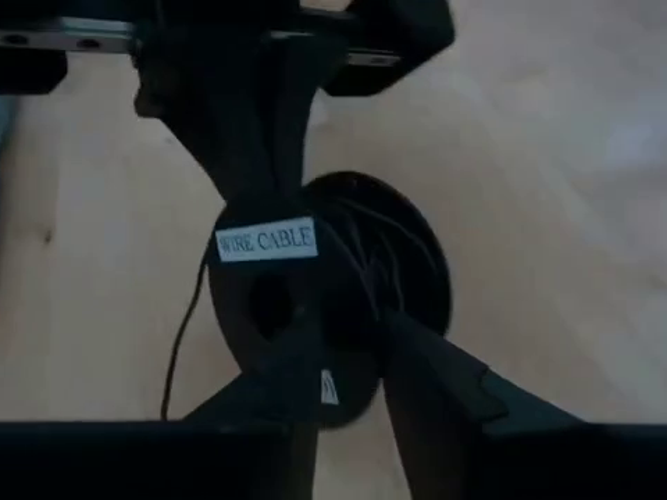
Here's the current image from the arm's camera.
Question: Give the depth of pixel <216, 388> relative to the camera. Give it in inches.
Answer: 7.4

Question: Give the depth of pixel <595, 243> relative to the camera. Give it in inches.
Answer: 8.2

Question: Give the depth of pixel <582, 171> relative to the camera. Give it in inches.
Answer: 9.2

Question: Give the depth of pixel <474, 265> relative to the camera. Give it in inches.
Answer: 8.2

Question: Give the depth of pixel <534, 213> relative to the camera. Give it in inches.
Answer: 8.8

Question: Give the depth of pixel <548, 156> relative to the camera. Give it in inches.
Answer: 9.6

